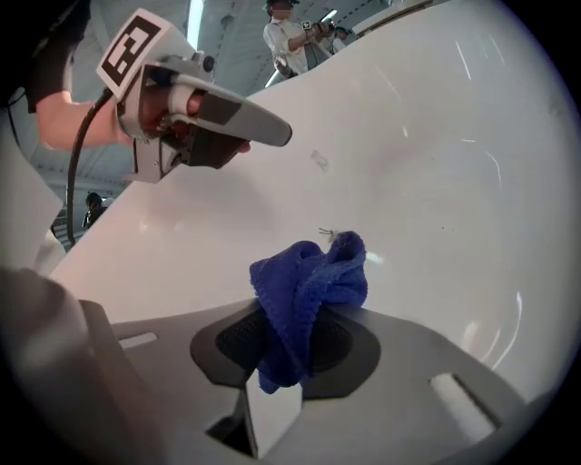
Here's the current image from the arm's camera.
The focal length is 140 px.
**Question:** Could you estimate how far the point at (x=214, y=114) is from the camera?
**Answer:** 2.8 inches

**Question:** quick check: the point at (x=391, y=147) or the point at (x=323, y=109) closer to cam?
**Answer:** the point at (x=323, y=109)

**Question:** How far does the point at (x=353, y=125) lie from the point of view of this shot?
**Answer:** 15.6 inches

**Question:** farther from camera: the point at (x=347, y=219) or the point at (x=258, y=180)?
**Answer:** the point at (x=347, y=219)

